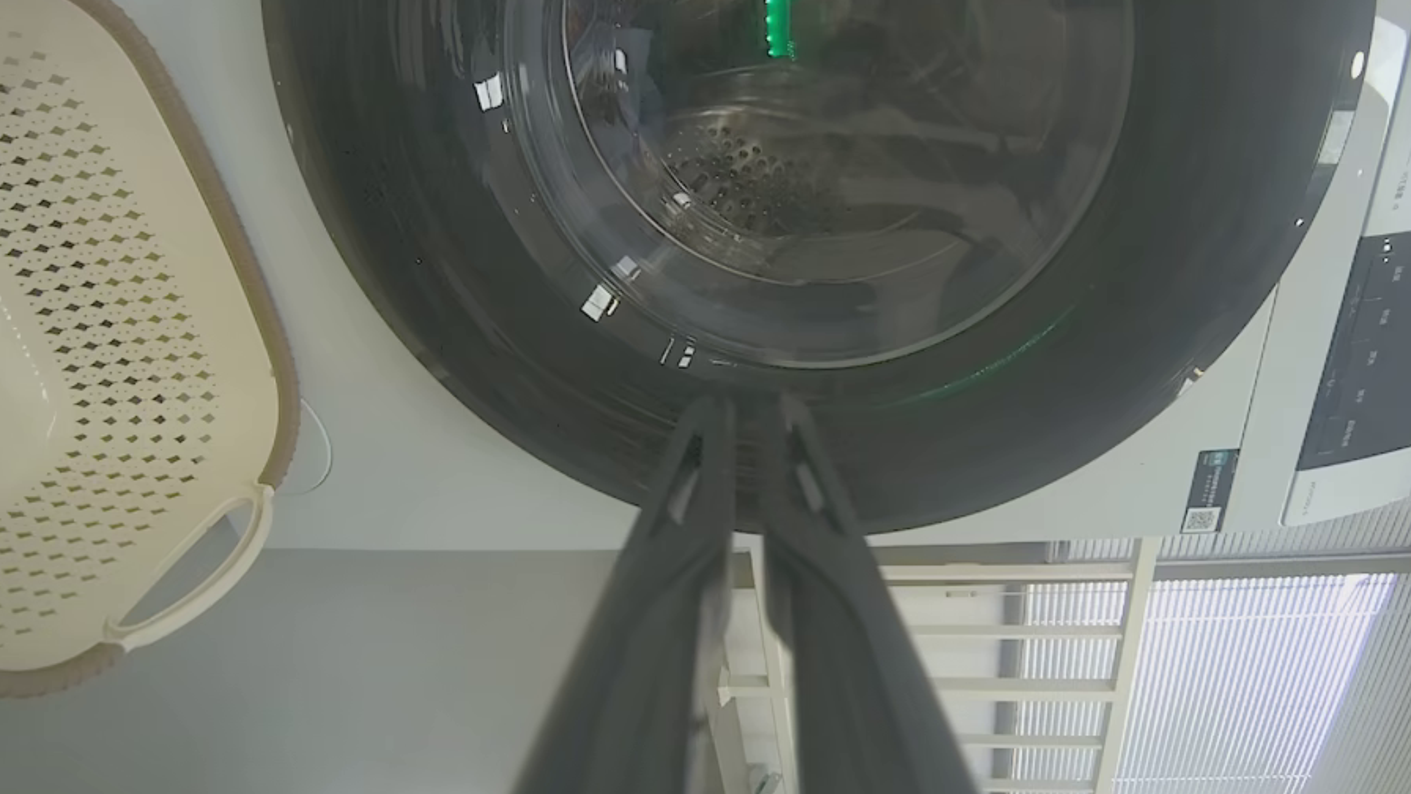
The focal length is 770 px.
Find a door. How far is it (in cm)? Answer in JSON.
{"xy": [391, 202], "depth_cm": 39.4}
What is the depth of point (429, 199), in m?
0.399
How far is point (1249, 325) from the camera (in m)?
0.442
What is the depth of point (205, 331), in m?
0.456
